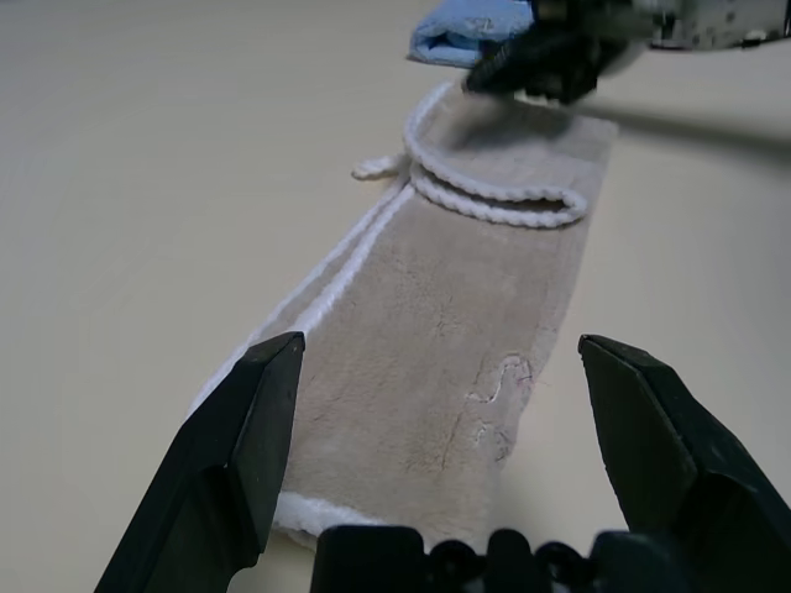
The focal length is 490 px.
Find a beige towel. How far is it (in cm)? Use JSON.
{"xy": [429, 315], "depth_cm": 25.5}
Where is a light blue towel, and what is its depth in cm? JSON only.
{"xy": [449, 36], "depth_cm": 51.1}
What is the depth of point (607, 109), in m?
0.460
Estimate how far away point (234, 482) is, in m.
0.075
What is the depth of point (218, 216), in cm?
32.5
